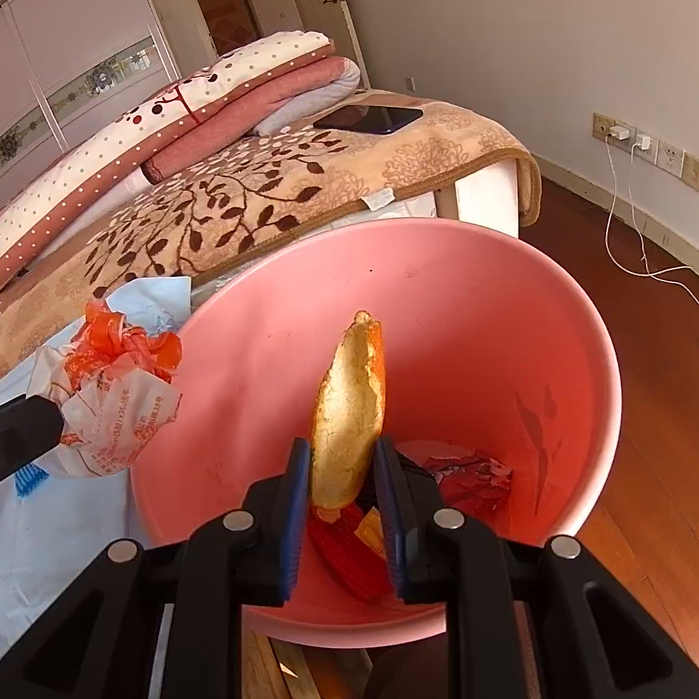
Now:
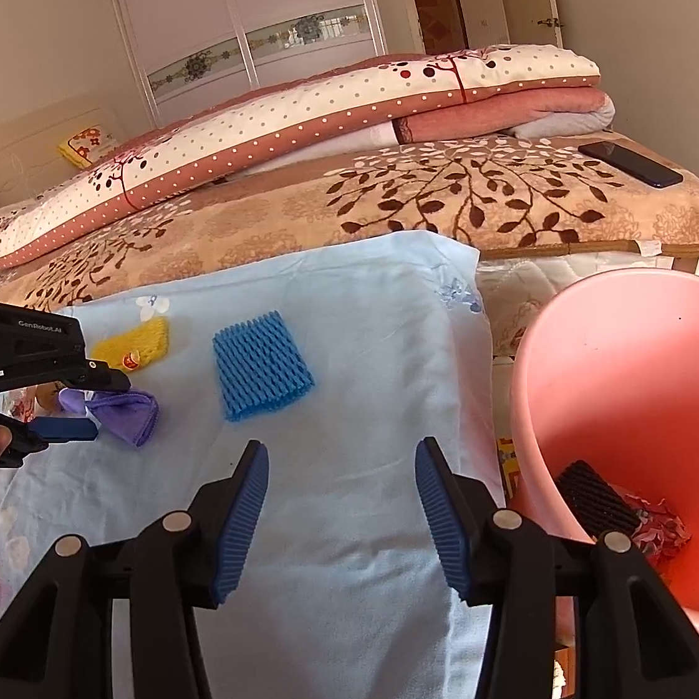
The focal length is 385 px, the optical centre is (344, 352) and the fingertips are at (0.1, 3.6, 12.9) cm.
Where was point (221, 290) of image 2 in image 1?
[15, 386]
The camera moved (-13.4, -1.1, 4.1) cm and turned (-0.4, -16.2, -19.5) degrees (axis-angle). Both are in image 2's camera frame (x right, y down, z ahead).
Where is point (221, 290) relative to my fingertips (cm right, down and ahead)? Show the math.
Same point in image 1: (15, 386)
Lens distortion: too large to triangulate
Depth ≈ 33.5 cm
Right of the camera ≈ -11.1 cm
Down from the camera ≈ -5.7 cm
Offset = (right, down, depth) - fingertips = (-11.1, -5.7, 33.5) - (0.1, 3.6, 12.9) = (-11.2, -9.3, 20.6) cm
If I closed now, would that point be between the fingertips? no
